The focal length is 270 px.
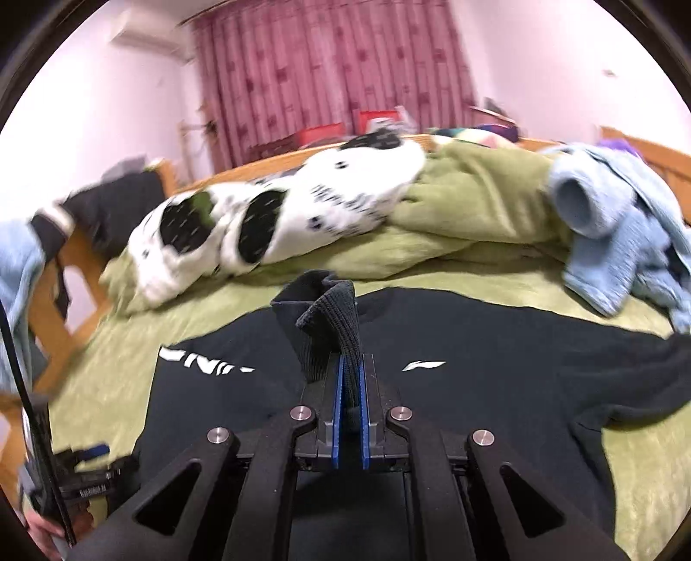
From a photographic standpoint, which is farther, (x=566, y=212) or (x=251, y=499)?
(x=566, y=212)

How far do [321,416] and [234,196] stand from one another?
1.958ft

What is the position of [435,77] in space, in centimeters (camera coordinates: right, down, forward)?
(71.5, -182.9, 160.0)

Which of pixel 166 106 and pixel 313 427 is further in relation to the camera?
pixel 166 106

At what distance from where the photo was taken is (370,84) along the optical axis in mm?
1654

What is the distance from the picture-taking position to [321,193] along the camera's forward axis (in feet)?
1.494

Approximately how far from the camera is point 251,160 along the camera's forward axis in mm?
1963

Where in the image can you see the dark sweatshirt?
[475,389]

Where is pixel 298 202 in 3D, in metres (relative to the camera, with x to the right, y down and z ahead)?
(-0.096, -0.166, 0.457)

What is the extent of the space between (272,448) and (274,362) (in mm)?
303

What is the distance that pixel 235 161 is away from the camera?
1979 mm

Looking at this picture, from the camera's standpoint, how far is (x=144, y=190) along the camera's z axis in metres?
0.672

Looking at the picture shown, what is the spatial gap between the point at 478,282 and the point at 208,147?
2.565 metres

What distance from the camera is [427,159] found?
1.793 ft

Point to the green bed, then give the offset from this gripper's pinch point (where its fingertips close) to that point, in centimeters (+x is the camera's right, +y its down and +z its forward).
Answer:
(432, 281), offset (15.0, -6.1, 34.8)

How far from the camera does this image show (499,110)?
140.4 centimetres

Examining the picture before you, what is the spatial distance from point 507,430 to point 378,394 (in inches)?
8.58

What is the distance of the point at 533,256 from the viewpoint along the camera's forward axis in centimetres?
49.6

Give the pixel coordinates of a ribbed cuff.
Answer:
(341, 328)

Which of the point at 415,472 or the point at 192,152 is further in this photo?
the point at 192,152
